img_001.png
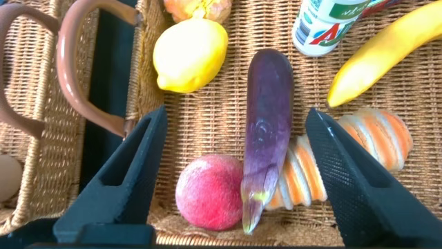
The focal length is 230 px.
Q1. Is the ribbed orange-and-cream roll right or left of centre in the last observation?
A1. right

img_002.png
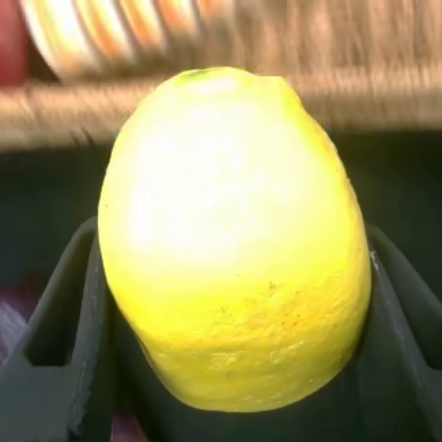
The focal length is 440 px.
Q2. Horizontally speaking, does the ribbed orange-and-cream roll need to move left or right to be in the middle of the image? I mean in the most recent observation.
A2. right

